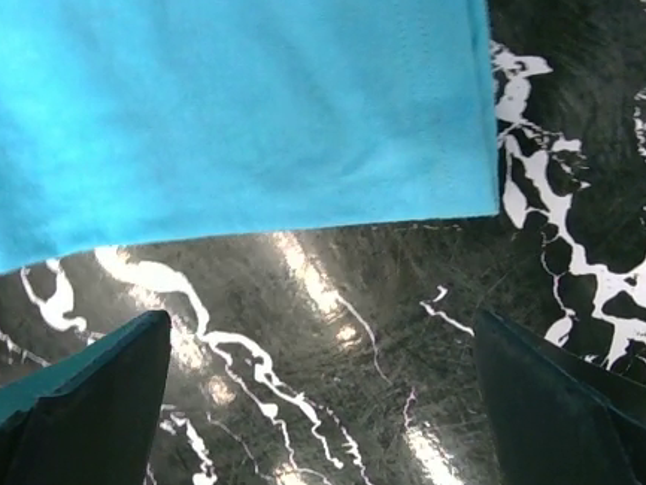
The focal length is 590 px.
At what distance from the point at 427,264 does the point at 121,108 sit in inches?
4.40

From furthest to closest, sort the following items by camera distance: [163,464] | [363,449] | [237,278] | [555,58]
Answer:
[163,464]
[363,449]
[237,278]
[555,58]

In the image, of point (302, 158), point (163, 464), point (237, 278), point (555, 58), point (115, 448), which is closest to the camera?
point (115, 448)

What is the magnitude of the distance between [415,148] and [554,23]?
0.168 feet

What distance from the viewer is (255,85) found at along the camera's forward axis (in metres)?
0.18

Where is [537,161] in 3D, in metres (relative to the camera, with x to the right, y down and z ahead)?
(0.065, -0.024, 0.177)

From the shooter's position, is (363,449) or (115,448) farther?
(363,449)

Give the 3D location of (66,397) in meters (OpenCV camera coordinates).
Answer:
(-0.041, 0.025, 0.092)

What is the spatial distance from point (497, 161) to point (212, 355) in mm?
129

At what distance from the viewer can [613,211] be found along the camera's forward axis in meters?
0.18

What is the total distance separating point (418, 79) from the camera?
17.0 cm

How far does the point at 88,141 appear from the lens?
192 millimetres

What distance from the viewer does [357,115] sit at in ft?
0.58

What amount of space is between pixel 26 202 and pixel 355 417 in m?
0.15

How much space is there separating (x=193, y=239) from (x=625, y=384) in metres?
0.15

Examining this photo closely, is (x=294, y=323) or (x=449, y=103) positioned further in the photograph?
(x=294, y=323)

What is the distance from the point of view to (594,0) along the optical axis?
0.16 meters

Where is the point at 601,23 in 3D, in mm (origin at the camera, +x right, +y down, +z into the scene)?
(76, -60, 159)

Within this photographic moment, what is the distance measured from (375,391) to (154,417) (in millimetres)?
107

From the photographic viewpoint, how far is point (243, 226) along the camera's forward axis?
20.0cm

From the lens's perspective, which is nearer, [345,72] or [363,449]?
[345,72]

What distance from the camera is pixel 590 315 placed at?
197 mm

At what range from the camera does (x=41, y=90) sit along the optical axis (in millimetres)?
185
